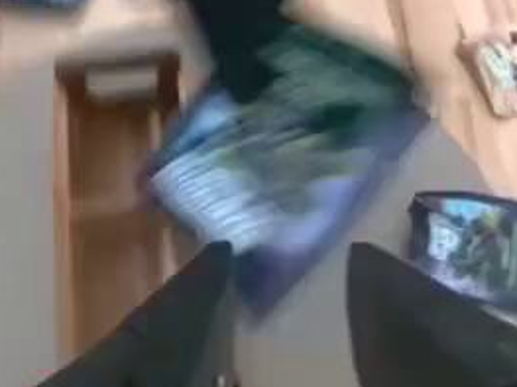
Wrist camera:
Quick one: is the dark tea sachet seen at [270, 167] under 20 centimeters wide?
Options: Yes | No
Yes
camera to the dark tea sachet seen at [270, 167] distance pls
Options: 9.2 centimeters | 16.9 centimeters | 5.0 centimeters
16.9 centimeters
